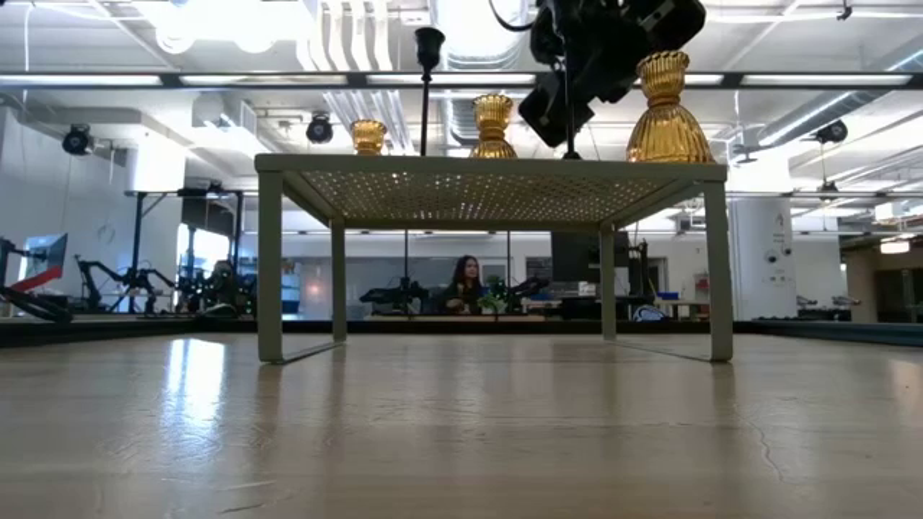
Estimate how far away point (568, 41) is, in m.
0.463
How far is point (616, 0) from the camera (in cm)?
50.9
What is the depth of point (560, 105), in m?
0.423
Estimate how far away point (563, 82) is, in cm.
45.2
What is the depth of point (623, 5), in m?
0.552
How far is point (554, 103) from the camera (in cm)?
41.8
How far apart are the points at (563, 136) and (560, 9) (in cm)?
12.0
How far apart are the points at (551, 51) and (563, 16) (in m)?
0.098
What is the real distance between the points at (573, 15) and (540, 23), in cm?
3.2
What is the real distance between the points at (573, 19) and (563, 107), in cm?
9.3
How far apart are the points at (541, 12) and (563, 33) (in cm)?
2.9
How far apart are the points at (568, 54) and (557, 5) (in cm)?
4.9
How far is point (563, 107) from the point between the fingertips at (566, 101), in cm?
2.8
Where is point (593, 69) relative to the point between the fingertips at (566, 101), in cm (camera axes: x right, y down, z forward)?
2.1, -2.3, -0.8
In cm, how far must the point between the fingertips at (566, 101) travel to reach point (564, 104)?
3.4
